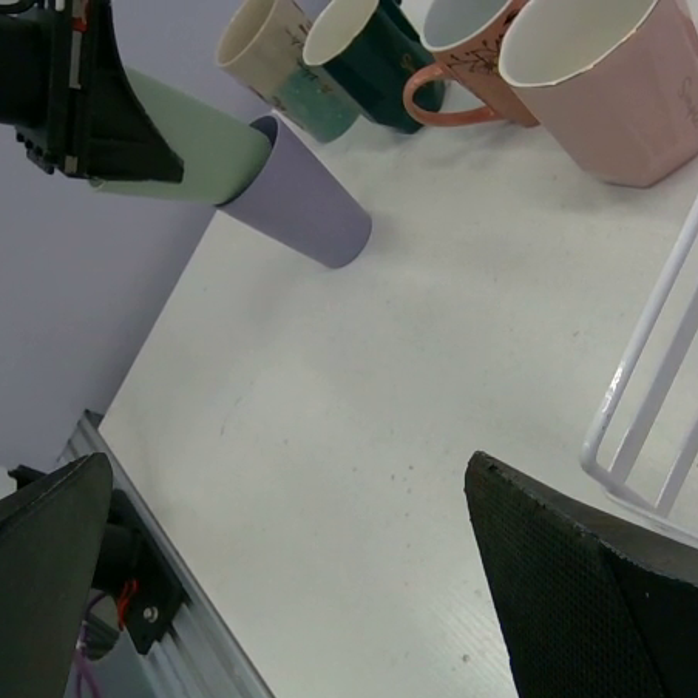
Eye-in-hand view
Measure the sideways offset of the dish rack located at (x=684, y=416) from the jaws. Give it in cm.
Something like 20.0 cm to the right.

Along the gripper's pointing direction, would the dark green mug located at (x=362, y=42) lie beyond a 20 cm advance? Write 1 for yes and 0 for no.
1

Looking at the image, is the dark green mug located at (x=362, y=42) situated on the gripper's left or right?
I'd say right.

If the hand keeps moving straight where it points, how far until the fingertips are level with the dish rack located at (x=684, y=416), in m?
About 0.098 m.

